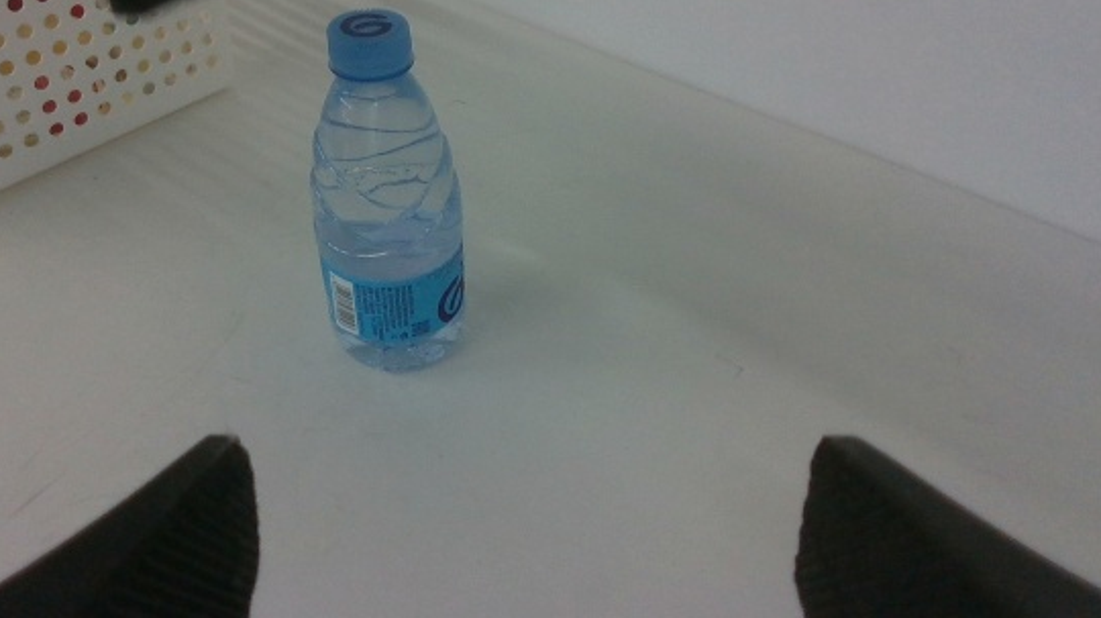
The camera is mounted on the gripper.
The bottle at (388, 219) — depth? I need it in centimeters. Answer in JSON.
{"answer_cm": 37.7}
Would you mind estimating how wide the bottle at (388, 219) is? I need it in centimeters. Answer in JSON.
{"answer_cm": 6.2}
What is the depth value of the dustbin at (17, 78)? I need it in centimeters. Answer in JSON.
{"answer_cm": 51.4}
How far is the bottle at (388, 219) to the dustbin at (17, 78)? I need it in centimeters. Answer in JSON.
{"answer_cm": 27.2}
